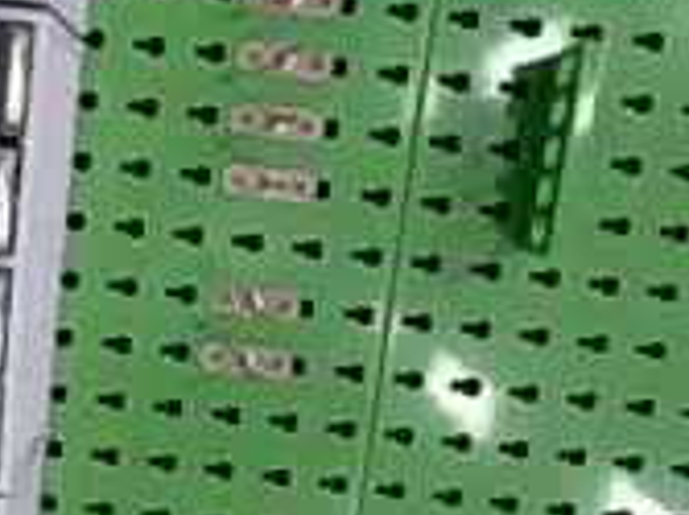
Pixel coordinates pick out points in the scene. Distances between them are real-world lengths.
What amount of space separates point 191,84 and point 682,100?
39.8 centimetres

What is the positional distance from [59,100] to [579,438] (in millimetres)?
515

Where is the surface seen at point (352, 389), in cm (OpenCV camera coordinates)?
(0.4, 11.3, 76.9)

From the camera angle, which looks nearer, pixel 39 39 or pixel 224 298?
pixel 39 39

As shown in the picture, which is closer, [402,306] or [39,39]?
[39,39]

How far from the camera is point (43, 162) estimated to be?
2.014 ft

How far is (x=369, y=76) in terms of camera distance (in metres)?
0.75

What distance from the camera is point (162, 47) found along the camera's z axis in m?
0.75

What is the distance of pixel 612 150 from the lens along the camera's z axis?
781mm

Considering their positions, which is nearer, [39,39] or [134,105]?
[39,39]

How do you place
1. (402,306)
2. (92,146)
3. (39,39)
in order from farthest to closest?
1. (402,306)
2. (92,146)
3. (39,39)

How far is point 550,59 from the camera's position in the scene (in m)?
0.76

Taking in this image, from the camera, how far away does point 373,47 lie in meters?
0.75

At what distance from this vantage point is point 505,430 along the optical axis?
791mm

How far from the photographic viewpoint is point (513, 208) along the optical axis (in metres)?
0.77

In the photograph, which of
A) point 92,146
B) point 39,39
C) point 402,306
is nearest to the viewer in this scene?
point 39,39

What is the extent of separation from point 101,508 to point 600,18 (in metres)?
0.59

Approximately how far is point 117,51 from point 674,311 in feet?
1.68

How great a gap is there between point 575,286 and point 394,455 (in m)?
0.21

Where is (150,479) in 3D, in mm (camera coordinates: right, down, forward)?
(-169, 194, 752)

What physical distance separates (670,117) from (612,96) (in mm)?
50

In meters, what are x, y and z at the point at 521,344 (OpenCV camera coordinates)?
(0.144, 0.074, 0.784)

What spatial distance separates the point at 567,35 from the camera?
77.0cm
